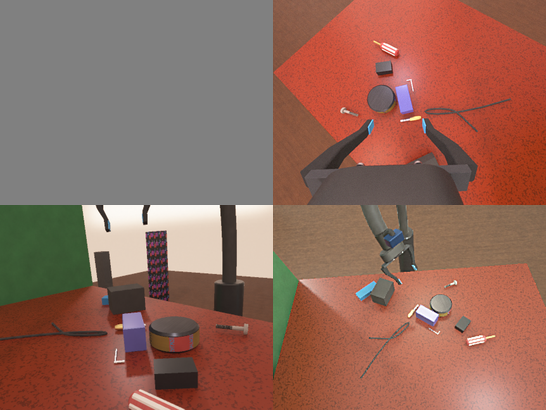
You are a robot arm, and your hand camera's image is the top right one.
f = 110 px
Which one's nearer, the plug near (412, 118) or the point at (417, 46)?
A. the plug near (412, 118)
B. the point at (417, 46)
A.
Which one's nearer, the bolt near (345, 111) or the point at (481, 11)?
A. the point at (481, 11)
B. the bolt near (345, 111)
B.
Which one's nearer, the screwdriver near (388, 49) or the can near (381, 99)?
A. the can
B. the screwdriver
A.
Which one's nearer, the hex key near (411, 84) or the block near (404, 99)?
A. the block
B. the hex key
A.
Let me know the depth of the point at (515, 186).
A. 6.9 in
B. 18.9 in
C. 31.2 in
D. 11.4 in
D.
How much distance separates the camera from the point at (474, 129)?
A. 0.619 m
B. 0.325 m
B.
